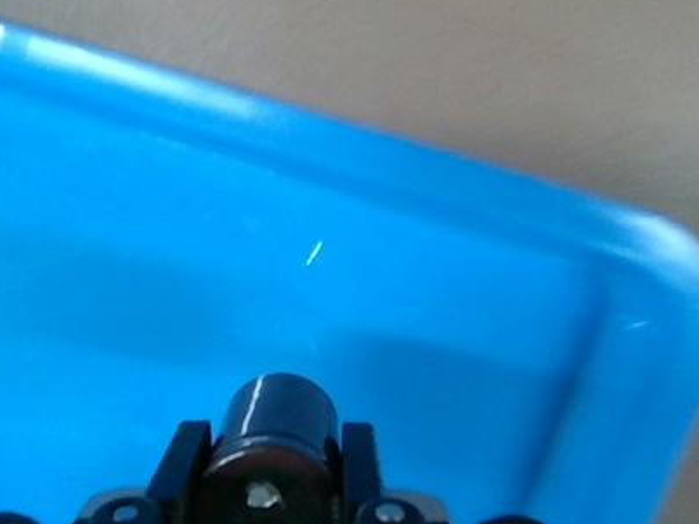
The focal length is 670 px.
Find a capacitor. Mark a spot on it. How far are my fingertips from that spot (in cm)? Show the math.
Where the fingertips would meet: at (273, 485), depth: about 16.4 cm
Capacitor: at (269, 476), depth: about 13.2 cm
Ahead = object depth - fingertip depth = 13.2 - 16.4 = -3.2 cm
Right of the fingertips: about 0.1 cm
Down from the fingertips: about -1.4 cm
Total distance = sqrt(ahead^2 + right^2 + down^2) = sqrt((-3.2)^2 + 0.1^2 + (-1.4)^2) = 3.5 cm
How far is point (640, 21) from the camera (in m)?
0.214
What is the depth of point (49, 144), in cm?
23.8
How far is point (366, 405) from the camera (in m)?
0.245
